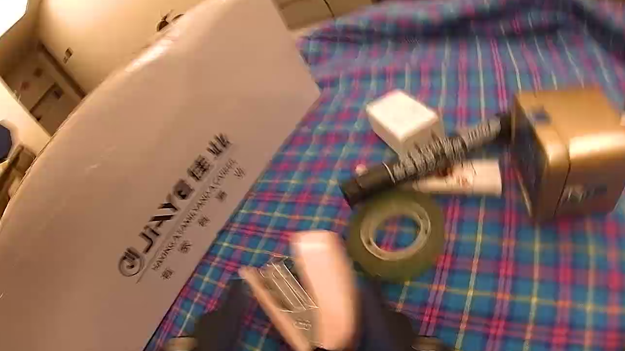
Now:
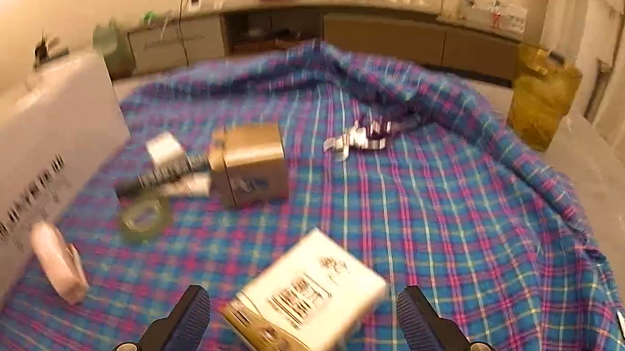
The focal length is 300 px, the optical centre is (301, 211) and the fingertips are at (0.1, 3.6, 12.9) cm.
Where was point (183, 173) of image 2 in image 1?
[456, 155]
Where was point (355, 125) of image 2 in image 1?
out of view
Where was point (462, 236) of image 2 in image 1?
out of view
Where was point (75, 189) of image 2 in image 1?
[250, 179]
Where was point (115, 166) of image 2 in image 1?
[310, 142]
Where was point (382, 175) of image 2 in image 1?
out of view
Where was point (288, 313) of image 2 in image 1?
out of view
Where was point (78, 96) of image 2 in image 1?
[236, 33]
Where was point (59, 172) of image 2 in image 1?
[222, 155]
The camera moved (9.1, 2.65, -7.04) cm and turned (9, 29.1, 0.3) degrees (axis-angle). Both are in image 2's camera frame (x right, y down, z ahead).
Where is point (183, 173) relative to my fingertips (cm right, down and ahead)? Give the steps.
Match in image 1: (456, 155)
Lens distortion: too large to triangulate
Depth by eye: about 22.9 cm
Right of the camera: about -9.6 cm
Down from the camera: about -3.1 cm
From the fingertips = (right, down, depth) - fingertips = (-9.6, -3.1, 22.9) - (0.1, 3.6, 12.9) = (-9.7, -6.7, 10.0) cm
Is that point where the fingertips would close? no
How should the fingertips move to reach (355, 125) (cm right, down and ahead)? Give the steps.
Match in image 1: out of view, so can't triangulate
Depth by eye: about 28.8 cm
Right of the camera: about 5.4 cm
Down from the camera: about -8.6 cm
From the fingertips = (right, down, depth) - fingertips = (5.4, -8.6, 28.8) - (0.1, 3.6, 12.9) = (5.3, -12.2, 15.9) cm
Is that point where the fingertips would close? no
